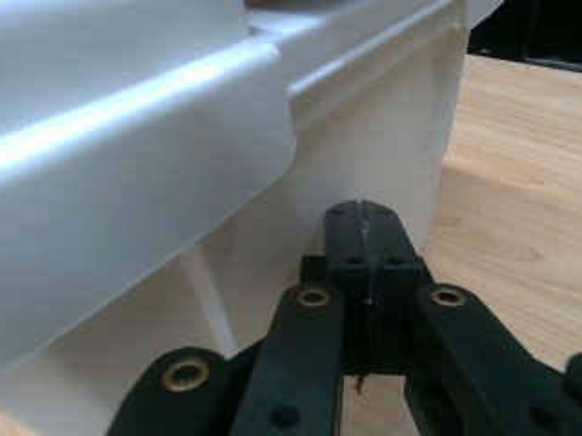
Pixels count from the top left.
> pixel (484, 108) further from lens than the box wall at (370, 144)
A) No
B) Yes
B
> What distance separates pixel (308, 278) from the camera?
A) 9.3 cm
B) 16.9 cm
A
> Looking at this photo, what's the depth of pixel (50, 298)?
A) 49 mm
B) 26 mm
A
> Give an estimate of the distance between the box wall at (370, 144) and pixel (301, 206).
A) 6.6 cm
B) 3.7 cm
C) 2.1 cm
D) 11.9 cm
B
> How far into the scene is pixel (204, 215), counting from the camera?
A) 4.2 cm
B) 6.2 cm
B
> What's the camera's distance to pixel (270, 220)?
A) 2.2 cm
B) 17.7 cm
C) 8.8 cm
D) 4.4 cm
C
